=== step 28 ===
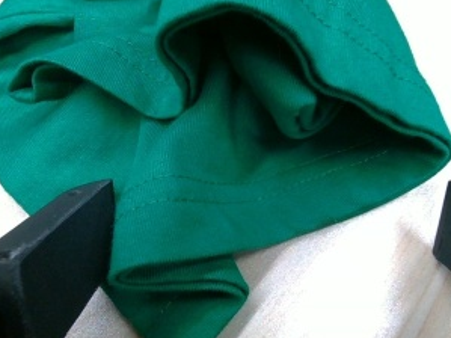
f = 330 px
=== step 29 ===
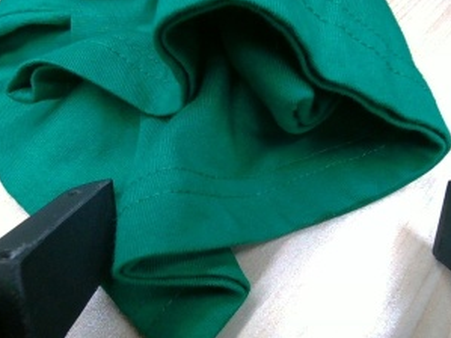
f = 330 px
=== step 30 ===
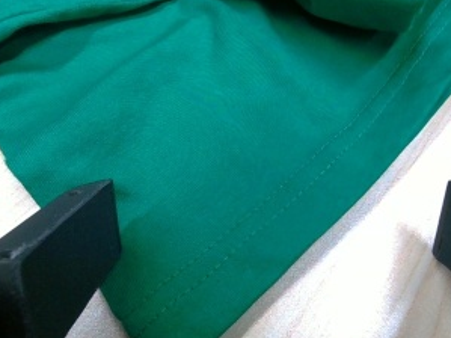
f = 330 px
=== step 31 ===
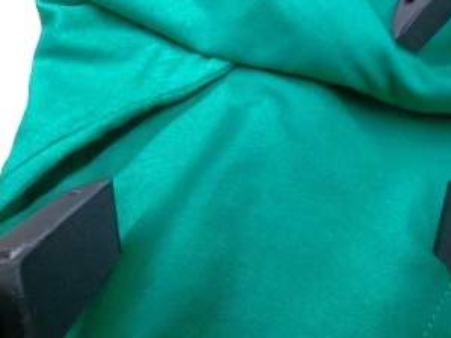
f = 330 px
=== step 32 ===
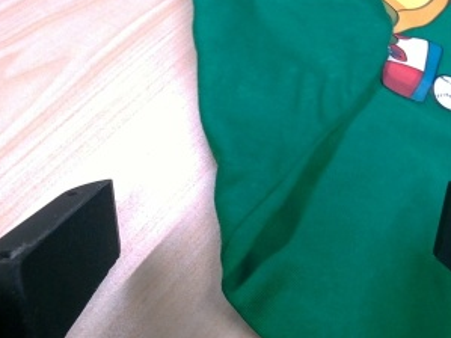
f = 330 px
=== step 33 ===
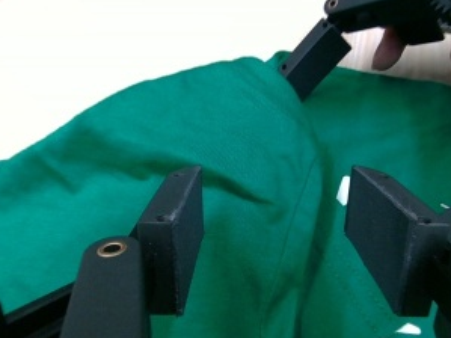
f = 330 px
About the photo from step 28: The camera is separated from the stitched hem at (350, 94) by 69 millimeters.
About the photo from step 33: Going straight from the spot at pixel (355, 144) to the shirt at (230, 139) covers 72 millimeters.
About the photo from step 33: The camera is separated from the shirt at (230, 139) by 120 millimeters.
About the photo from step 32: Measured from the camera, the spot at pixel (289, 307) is 86 millimeters away.
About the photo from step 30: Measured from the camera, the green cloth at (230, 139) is 101 millimeters away.
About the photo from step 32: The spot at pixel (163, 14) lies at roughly 167 millimeters from the camera.
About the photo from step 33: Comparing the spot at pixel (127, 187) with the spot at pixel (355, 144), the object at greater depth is the spot at pixel (355, 144).
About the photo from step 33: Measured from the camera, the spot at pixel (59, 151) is 123 millimeters away.
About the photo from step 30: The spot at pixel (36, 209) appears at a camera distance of 102 millimeters.
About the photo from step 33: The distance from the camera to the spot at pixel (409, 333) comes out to 107 millimeters.
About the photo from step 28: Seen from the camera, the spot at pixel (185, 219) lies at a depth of 74 millimeters.
